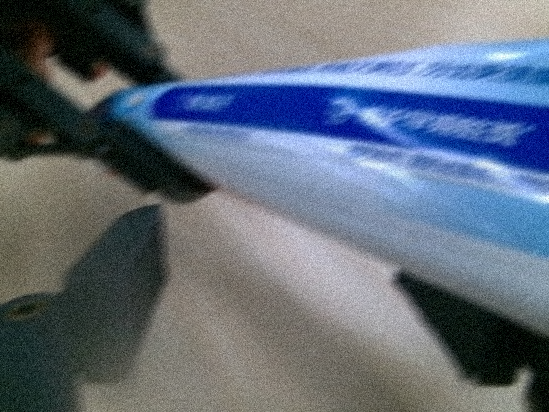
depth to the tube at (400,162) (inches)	2.0
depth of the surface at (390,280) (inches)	7.2
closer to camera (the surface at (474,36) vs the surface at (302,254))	surface at (302,254)
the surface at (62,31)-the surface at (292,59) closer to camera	surface at (62,31)
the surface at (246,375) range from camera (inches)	6.9
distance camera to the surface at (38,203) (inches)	11.3
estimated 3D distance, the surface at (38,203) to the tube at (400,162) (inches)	12.3
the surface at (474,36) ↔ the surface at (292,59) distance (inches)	5.0
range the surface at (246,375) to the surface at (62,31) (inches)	6.5
